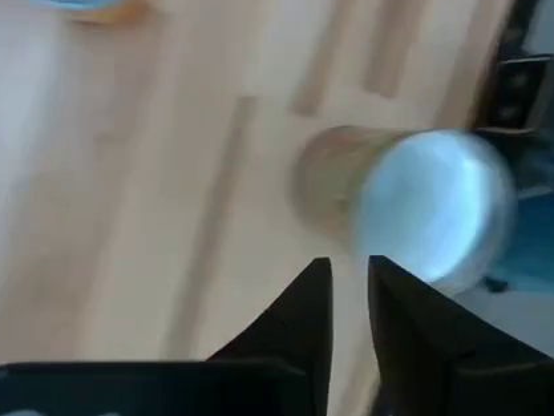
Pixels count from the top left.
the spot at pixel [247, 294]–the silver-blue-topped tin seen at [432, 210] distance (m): 0.13
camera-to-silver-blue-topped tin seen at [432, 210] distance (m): 0.15
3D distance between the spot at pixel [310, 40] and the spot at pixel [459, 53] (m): 0.09
